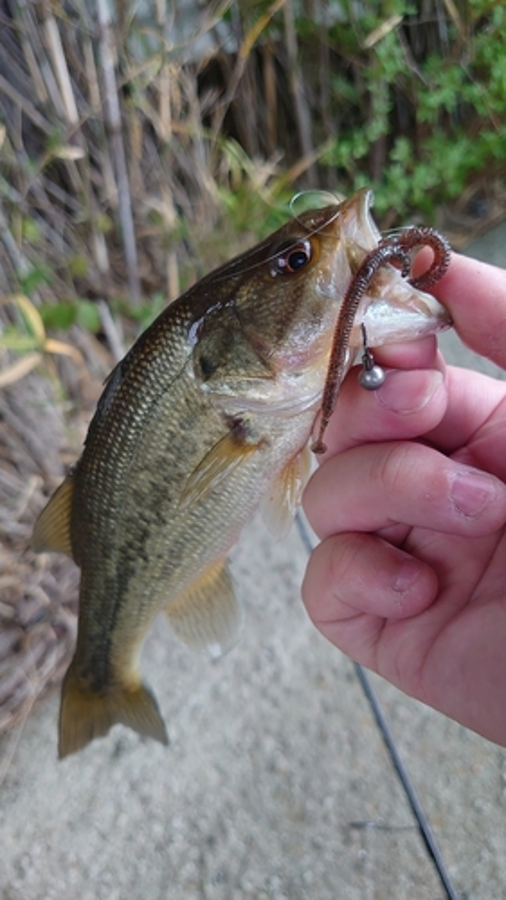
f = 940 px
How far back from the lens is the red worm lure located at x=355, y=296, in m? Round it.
0.20 m or so.
